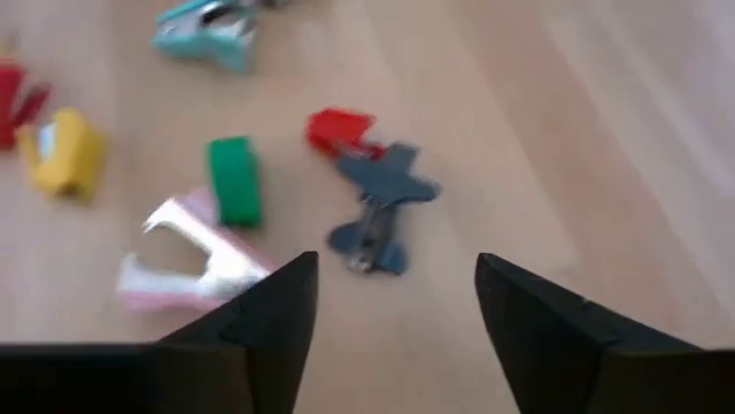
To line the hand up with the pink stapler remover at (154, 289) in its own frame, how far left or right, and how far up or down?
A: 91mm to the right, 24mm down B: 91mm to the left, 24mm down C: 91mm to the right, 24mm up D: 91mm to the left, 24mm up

B

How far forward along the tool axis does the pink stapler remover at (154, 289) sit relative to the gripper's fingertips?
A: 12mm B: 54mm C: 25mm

C

